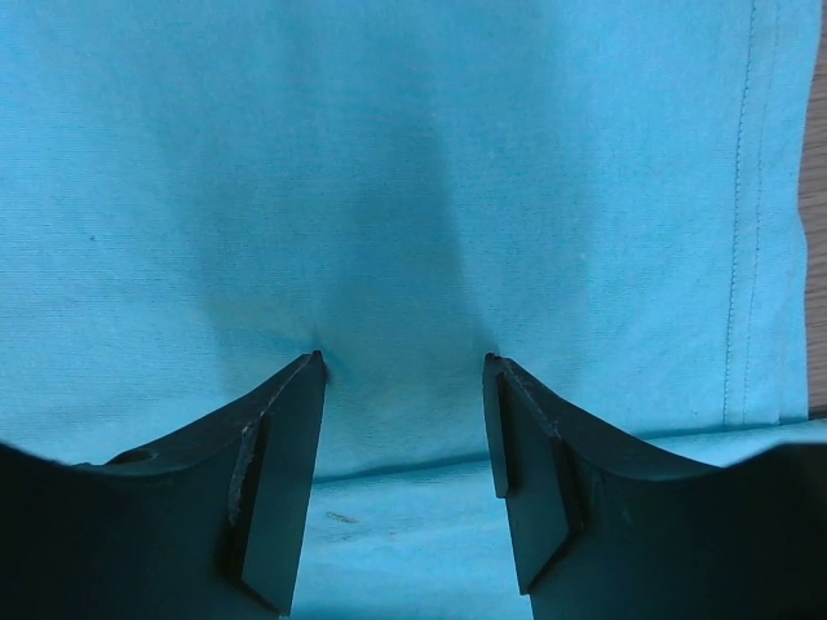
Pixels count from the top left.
Operator: Under 42 mm from my fingertips to the cloth @ (401,187)? Write 1 for yes and 0 for no.
Robot: 0
